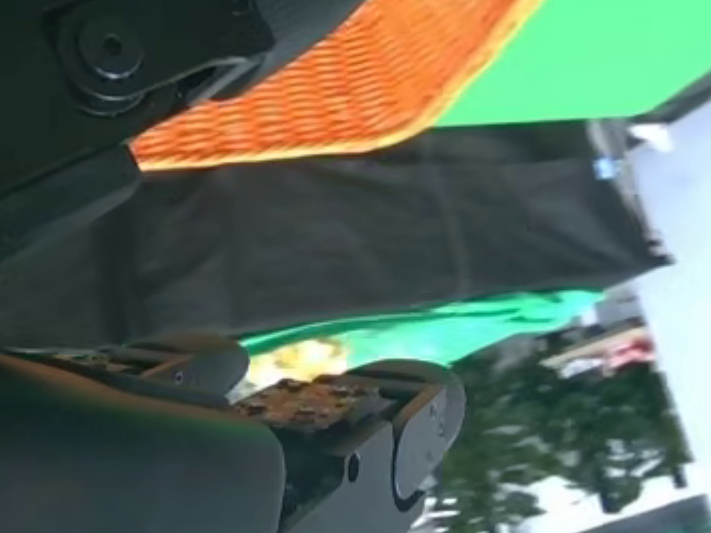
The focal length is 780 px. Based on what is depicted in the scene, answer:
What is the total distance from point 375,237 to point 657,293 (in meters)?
1.898

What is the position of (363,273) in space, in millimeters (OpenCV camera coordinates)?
(9, 9, 1066)

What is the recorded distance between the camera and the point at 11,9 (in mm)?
74

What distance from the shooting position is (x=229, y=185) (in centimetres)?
101.6

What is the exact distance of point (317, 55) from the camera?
1.619 feet

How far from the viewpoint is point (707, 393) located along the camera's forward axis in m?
2.591

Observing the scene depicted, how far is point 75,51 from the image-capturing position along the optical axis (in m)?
0.077

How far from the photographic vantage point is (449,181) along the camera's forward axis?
1.188 meters

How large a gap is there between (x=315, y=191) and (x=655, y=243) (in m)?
0.555

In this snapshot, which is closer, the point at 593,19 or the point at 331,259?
the point at 593,19

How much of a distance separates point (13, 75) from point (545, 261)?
1.145 meters

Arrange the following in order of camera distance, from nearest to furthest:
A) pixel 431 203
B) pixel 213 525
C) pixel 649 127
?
pixel 213 525, pixel 431 203, pixel 649 127

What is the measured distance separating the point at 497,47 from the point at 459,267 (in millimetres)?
692

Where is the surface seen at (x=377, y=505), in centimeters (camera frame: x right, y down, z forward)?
(0.3, 3.4, 11.2)

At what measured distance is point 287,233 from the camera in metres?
1.032

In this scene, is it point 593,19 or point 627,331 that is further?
point 627,331

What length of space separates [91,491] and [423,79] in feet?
1.509

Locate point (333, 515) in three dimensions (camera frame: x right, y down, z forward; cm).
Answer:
(-0.3, 3.2, 10.0)

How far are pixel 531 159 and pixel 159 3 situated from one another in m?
1.180

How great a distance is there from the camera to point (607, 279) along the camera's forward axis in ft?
3.999

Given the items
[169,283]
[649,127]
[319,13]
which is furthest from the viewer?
[649,127]

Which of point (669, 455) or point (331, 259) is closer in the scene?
point (331, 259)

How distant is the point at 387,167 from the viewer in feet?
3.801
